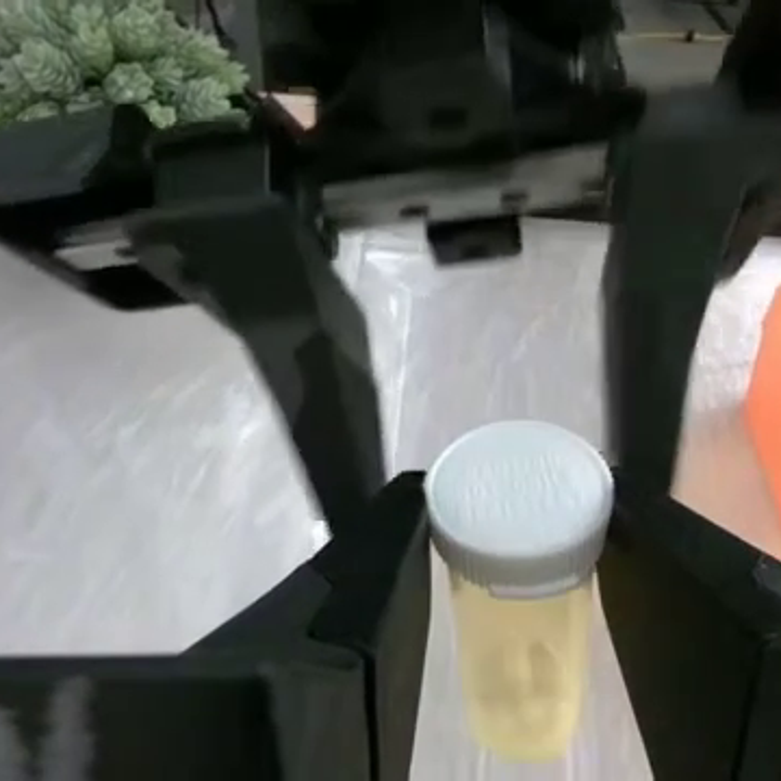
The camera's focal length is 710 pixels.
I'm about to grab the white cap at <517, 484>. How wide is it?

My estimate is 2.2 centimeters.

